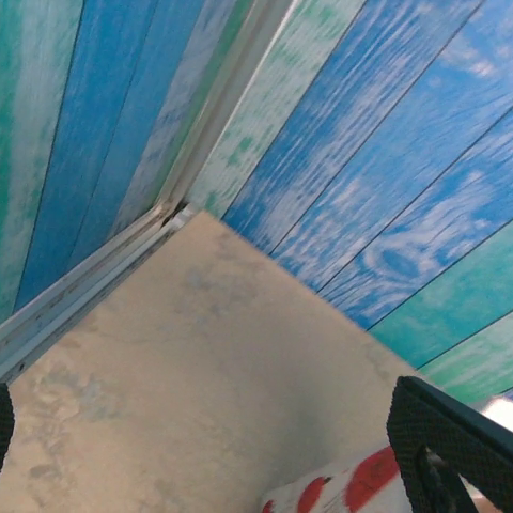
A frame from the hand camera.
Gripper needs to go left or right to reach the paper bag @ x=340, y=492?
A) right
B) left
A
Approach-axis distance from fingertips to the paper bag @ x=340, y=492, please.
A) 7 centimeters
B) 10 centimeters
B
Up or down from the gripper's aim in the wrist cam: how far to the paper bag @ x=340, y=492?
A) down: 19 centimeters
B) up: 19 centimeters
A
